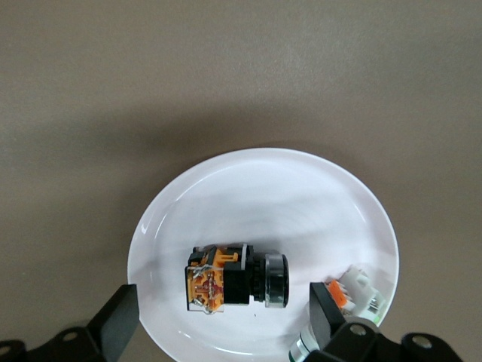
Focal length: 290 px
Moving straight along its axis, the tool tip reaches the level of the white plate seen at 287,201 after 4.1 centimeters.
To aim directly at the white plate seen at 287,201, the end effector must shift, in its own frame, up.
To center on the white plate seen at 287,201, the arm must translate right.
